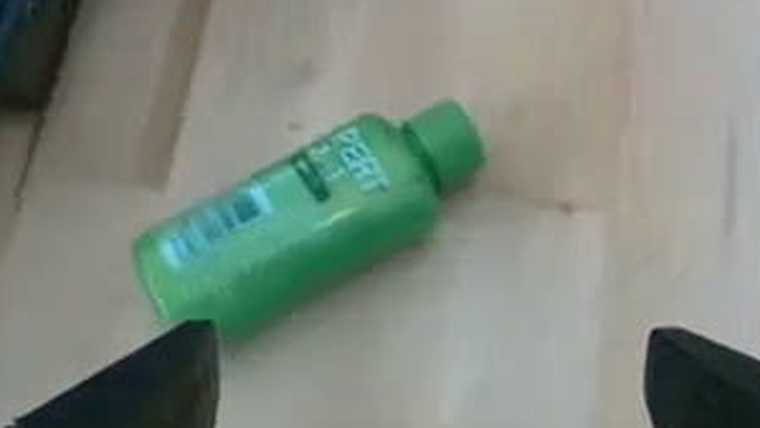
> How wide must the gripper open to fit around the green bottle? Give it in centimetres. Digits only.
3.5
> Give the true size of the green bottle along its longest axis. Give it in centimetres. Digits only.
9.7
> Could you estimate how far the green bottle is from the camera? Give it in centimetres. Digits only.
21.5
